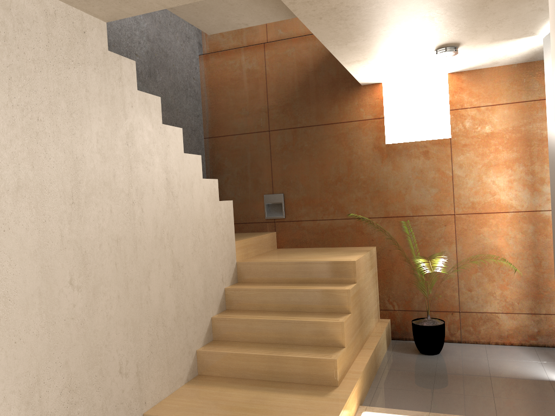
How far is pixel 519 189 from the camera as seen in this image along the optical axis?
4289mm

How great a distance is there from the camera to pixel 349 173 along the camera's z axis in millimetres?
4824

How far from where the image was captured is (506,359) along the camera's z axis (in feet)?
13.2

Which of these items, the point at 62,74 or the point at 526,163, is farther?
the point at 526,163

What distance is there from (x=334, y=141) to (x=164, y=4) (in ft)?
8.60

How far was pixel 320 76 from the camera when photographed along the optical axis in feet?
16.1

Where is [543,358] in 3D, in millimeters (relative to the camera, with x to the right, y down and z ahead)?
(2210, 1252, 3987)

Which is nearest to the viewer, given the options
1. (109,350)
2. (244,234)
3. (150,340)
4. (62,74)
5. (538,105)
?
(62,74)

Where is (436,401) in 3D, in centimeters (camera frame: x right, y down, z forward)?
(109, 133, 330)

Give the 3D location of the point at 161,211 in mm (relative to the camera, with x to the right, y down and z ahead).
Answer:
(-767, 23, 3188)

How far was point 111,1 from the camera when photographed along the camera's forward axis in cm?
250

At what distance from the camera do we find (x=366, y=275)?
166 inches

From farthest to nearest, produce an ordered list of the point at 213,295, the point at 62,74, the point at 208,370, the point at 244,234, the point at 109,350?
the point at 244,234 → the point at 213,295 → the point at 208,370 → the point at 109,350 → the point at 62,74

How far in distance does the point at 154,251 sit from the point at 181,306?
503mm

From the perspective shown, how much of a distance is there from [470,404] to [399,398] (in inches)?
18.3

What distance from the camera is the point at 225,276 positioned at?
13.1ft

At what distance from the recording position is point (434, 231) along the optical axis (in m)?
4.56

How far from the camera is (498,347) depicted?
434cm

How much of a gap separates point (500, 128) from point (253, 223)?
8.50ft

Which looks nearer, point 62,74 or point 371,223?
point 62,74

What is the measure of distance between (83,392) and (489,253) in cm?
355

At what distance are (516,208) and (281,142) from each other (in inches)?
92.1
